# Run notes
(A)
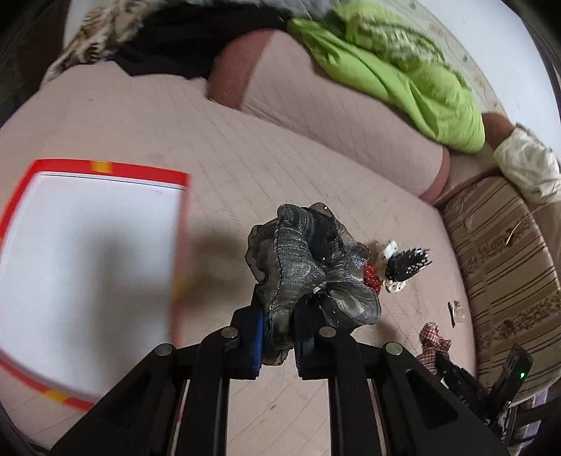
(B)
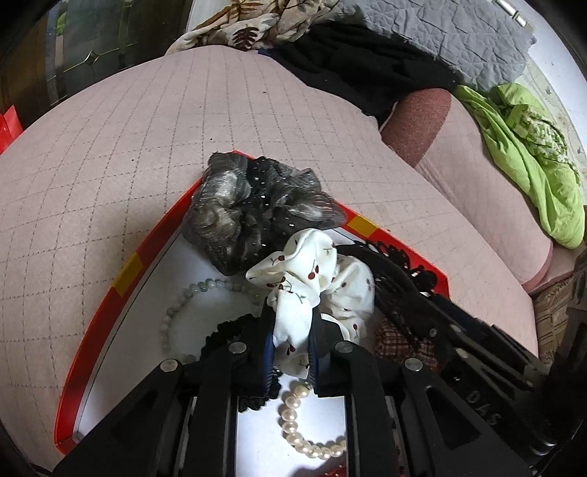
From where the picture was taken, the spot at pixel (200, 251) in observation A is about 9.0 inches away.
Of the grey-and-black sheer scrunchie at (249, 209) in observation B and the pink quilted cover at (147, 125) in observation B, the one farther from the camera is the pink quilted cover.
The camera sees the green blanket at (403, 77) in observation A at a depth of 14.7 inches.
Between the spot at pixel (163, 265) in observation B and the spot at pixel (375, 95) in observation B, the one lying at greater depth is the spot at pixel (375, 95) in observation B.
